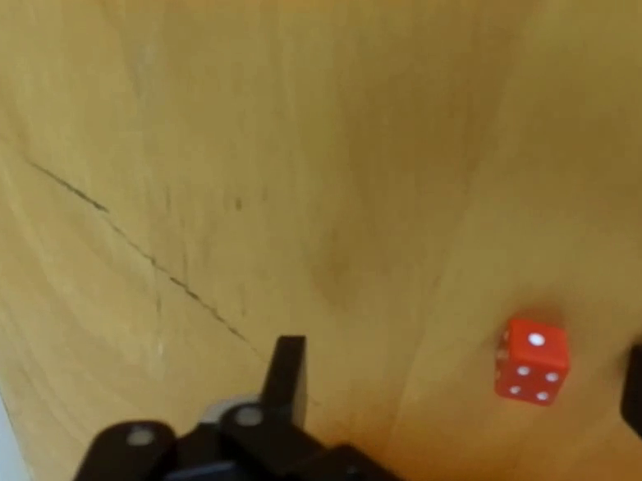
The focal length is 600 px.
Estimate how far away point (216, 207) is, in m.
0.16
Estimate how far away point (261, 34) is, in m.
0.12
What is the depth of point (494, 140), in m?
0.13
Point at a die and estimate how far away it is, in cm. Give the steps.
Location: (533, 362)
Edge pixels: (524, 402), (541, 321)
Size in pixels = sqrt((541 - 524)^2 + (402 - 321)^2) = 83 px
True size: about 2.2 cm
Depth = focal length * true size / size in pixels = 600 * 2.2 / 83 = 15.9 cm
